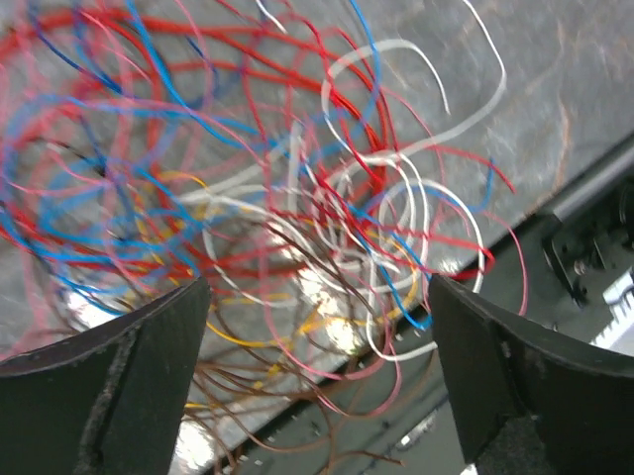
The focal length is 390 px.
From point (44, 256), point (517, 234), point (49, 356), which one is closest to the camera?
point (49, 356)

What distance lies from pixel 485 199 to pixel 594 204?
10.5cm

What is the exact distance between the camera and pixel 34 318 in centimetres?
19.7

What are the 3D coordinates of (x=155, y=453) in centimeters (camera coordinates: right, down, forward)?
(-4.4, 5.6, 10.1)

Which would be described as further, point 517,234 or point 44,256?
point 517,234

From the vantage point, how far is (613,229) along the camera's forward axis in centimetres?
32.3

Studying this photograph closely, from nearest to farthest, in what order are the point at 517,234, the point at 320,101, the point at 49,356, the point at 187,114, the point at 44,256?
the point at 49,356
the point at 44,256
the point at 187,114
the point at 320,101
the point at 517,234

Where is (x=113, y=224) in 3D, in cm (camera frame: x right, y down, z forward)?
(-11.4, -0.8, 20.9)

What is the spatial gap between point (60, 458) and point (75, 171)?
178 mm

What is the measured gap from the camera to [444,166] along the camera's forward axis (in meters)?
0.282

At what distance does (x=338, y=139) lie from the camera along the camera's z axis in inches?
10.06

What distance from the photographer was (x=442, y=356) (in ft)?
0.434

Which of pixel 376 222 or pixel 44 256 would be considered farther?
pixel 376 222

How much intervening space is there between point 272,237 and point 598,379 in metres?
0.196

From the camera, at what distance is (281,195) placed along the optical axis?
241mm

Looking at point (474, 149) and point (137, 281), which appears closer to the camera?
point (137, 281)

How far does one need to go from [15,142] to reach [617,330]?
453 millimetres

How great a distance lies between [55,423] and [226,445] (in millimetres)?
189

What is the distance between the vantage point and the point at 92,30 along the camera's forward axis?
0.209 m

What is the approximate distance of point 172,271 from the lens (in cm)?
21.7

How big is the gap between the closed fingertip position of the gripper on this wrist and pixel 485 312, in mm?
64

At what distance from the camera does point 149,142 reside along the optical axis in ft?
0.712

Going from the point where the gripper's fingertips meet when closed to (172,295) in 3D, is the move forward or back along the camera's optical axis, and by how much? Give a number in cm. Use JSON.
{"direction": "back", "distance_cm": 2.5}

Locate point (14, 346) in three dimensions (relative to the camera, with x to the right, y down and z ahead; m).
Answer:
(-0.156, 0.055, 0.194)

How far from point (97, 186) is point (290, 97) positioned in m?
0.124

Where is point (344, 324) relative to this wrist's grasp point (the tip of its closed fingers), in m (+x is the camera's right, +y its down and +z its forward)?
(0.016, 0.037, 0.103)

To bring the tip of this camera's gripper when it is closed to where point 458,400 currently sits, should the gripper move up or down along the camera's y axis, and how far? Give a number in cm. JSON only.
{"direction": "down", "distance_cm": 3.0}
